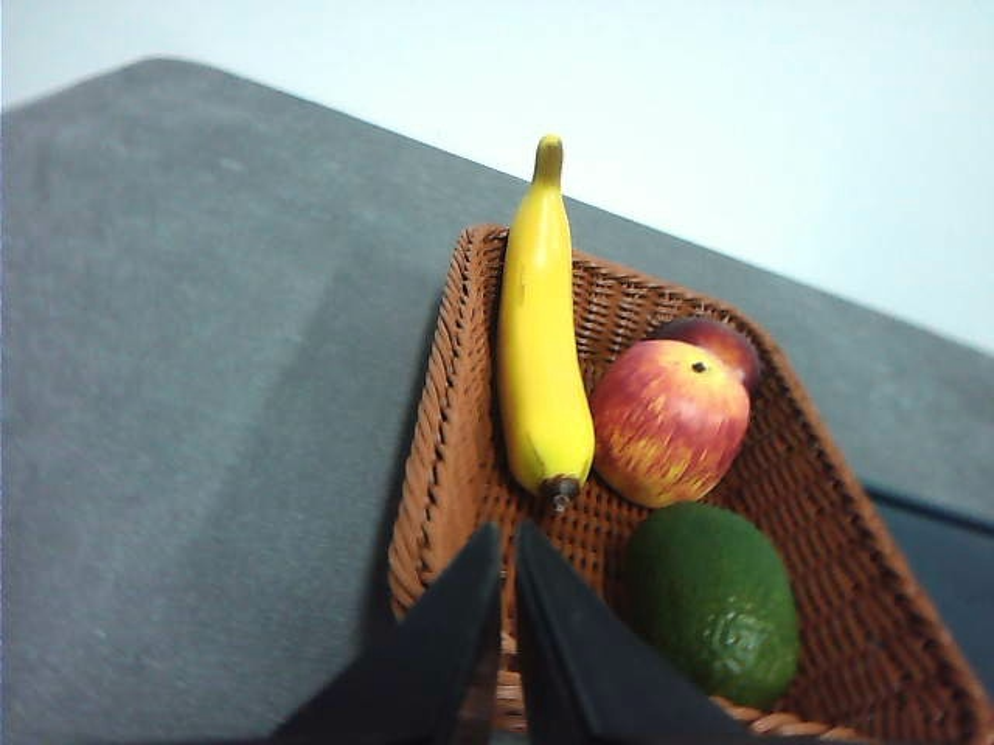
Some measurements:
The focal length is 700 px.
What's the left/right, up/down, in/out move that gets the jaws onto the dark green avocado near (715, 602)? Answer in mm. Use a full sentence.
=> The move that takes the tool tip to the dark green avocado near (715, 602), in its own frame, is 65mm to the right, 77mm down and 81mm forward.
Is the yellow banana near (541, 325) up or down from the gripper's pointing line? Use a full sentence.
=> To aim directly at the yellow banana near (541, 325), the end effector must shift, in its own frame, down.
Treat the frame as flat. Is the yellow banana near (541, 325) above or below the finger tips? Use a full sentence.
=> The yellow banana near (541, 325) appears above the finger tips in the frame.
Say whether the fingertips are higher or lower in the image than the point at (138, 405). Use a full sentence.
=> The fingertips are lower in the image.
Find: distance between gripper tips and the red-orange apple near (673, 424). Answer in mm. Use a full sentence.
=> The red-orange apple near (673, 424) lies roughly 187mm from the fingertips.
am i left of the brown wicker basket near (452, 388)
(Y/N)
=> N
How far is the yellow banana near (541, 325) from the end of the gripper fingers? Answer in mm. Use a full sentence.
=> The straight-line distance between the gripper tips and the yellow banana near (541, 325) is 221mm.
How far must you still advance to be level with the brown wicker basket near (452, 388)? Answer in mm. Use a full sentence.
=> Along the gripper's pointing direction, the brown wicker basket near (452, 388) lies ahead of the fingertips by 134mm.
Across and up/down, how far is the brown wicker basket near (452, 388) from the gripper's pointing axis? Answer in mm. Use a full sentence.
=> To center the brown wicker basket near (452, 388) on the tool axis, the gripper moves 21mm to the left and 24mm down.
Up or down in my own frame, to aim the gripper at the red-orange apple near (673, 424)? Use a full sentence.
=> For pointing at the red-orange apple near (673, 424), the required vertical shift in the end effector's frame is down.
